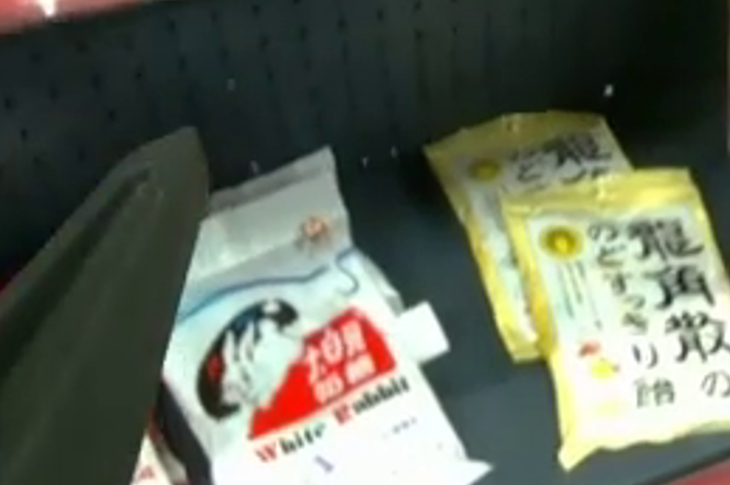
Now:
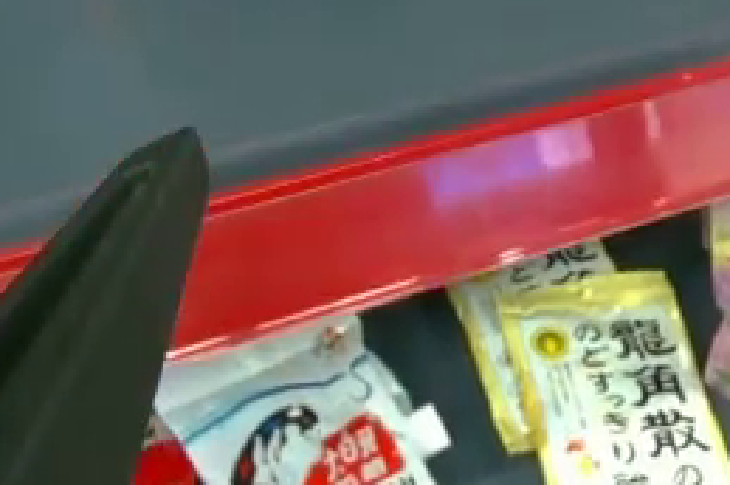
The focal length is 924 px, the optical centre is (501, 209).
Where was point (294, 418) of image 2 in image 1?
[270, 313]
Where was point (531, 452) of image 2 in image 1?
[539, 359]
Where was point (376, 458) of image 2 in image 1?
[363, 357]
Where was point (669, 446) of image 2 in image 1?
[696, 351]
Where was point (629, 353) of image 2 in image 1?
[650, 254]
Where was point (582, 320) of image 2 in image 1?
[596, 219]
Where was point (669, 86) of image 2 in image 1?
out of view
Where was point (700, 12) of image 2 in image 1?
out of view
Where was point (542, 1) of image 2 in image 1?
out of view
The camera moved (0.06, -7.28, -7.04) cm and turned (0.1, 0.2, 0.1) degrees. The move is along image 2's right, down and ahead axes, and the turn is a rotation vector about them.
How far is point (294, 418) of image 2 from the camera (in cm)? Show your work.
In image 1: (270, 313)
Lens distortion: small
Without the rotation = (270, 313) rotated by (-0.1, -0.2, -0.1) degrees = (267, 315)
Parallax in y = 315 − 418 = -103 px
Pixels from centre = 315 − 209 = 106 px
Depth = (focal length × move down − pixels from centre × move ahead) / parallax = (924 × (-7.28) − 106 × (-7.04)) / (-103) = (-6726.72 − (-746.24)) / (-103) = -5980.48 / (-103) = 58.1 cm
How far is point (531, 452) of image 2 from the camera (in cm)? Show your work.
In image 1: (539, 359)
Lens distortion: small
Without the rotation = (539, 359) rotated by (-0.1, -0.2, -0.1) degrees = (536, 361)
Parallax in y = 361 − 452 = -91 px
Pixels from centre = 361 − 209 = 152 px
Depth = (focal length × move down − pixels from centre × move ahead) / parallax = (924 × (-7.28) − 152 × (-7.04)) / (-91) = (-6726.72 − (-1070.08)) / (-91) = -5656.64 / (-91) = 62.2 cm
